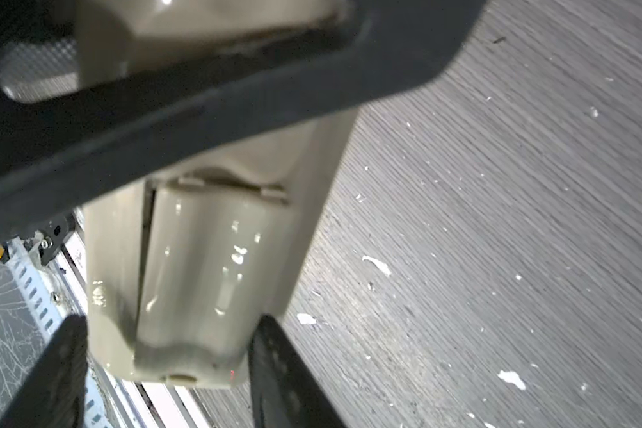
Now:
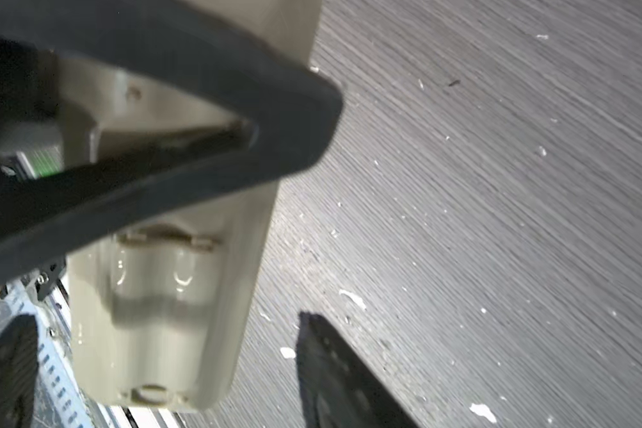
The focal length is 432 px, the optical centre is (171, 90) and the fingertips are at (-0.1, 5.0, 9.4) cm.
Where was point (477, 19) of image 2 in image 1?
out of view
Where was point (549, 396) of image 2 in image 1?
[584, 364]
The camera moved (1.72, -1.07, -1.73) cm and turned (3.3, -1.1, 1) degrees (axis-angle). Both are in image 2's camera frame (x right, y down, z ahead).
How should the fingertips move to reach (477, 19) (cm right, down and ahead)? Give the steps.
In image 1: out of view, so can't triangulate
Depth by eye ≈ 23.0 cm
Right of the camera ≈ 16.4 cm
Down from the camera ≈ -3.6 cm
From the fingertips = (right, down, depth) − fingertips = (16.4, -3.6, 23.0) − (-0.1, 5.0, 9.4) = (16.5, -8.6, 13.6) cm
Would the fingertips close on that exact spot? no
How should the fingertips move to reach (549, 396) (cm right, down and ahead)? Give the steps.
In image 1: (584, 364)
Lens distortion: small
Without the rotation = (584, 364) rotated by (-3.3, 1.1, -1) degrees = (622, 398)
Parallax in x = 622 − 549 = 73 px
Pixels from centre = 622 − 171 = 451 px
Depth = (focal length × move right − pixels from centre × move ahead) ÷ parallax = (432 × 1.72 − 451 × (-1.73)) ÷ 73 = (743.04 − (-780.23)) ÷ 73 = 1523.27 ÷ 73 = 20.9 cm
Right of the camera ≈ 18.5 cm
Down from the camera ≈ 13.9 cm
From the fingertips = (right, down, depth) − fingertips = (18.5, 13.9, 20.9) − (-0.1, 5.0, 9.4) = (18.6, 8.9, 11.5) cm
Would the fingertips close on that exact spot? no
